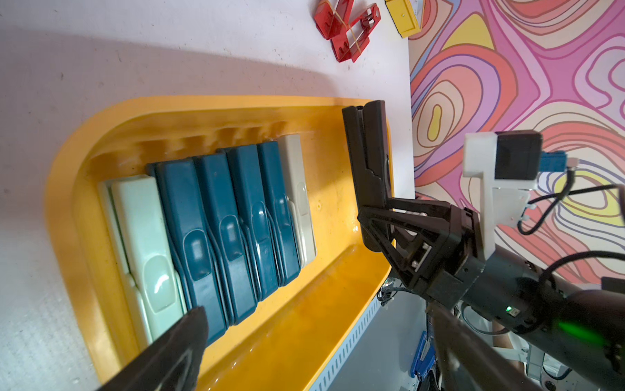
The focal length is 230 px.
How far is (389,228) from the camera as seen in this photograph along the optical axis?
0.245 metres

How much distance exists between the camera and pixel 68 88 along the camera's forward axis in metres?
0.141

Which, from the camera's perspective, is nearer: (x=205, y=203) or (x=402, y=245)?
(x=205, y=203)

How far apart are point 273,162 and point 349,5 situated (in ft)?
0.851

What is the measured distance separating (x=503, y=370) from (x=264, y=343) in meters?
0.240

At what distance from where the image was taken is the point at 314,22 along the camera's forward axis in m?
0.305

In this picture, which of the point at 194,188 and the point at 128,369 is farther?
the point at 194,188

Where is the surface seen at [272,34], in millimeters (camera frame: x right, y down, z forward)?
(-44, -168, 254)

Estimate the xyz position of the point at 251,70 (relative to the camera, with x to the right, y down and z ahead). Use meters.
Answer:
(-0.062, -0.121, 0.236)

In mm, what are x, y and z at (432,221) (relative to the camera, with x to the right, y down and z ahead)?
(106, 21, 203)

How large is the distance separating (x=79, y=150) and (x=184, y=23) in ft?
0.477

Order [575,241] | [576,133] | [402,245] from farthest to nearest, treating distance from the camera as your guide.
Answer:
1. [575,241]
2. [576,133]
3. [402,245]

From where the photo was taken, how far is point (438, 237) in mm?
191

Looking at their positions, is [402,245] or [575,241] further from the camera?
[575,241]

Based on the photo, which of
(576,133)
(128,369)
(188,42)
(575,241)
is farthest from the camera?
(575,241)

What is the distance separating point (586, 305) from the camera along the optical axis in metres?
0.159

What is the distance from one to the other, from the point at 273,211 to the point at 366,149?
0.107 m

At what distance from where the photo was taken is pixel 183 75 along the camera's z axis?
188mm

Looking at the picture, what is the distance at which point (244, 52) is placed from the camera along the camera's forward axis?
22.9 centimetres

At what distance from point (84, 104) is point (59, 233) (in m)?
0.096

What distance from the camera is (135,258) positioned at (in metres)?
0.143

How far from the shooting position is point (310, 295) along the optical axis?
31.4 cm

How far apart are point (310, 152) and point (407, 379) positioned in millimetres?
722
